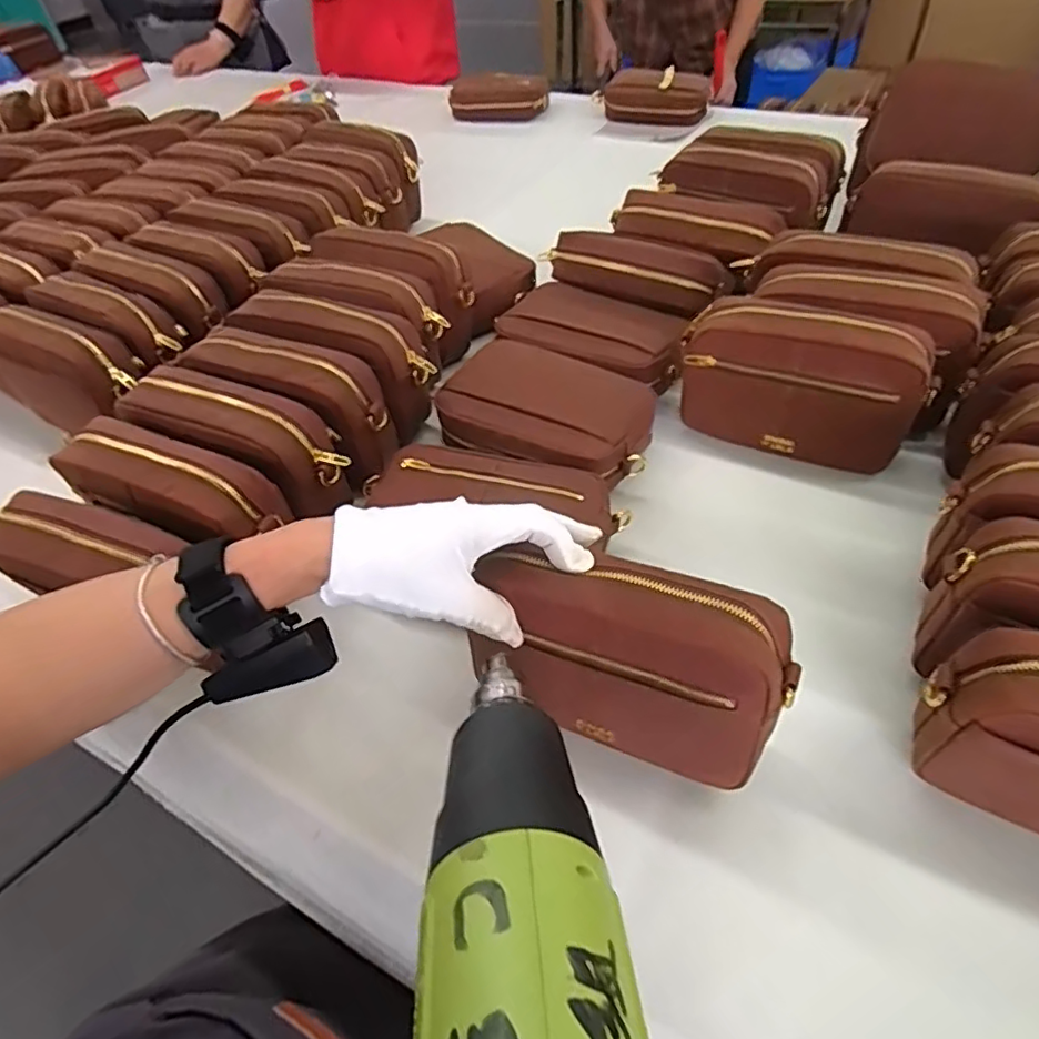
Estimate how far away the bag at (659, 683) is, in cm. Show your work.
Endpoints: (479, 581), (801, 673)
True size ≈ 20.1 cm
Size in pixels = √((801 − 479)² + (673 − 581)²) = 335 px
Focal length ≈ 650 px
Distance from the camera = focal length × true size ÷ size in pixels = 650 × 20.1 ÷ 335 = 39.0 cm
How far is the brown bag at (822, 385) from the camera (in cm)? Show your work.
Endpoints: (680, 358), (926, 405)
True size ≈ 22.2 cm
Size in pixels = √((926 − 680)² + (405 − 358)²) = 250 px
Distance from the camera = focal length × true size ÷ size in pixels = 650 × 22.2 ÷ 250 = 57.7 cm
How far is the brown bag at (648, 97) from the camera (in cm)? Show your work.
Endpoints: (601, 97), (709, 97)
True size ≈ 20.8 cm
Size in pixels = 709 − 601 = 108 px
Distance from the camera = focal length × true size ÷ size in pixels = 650 × 20.8 ÷ 108 = 125.2 cm
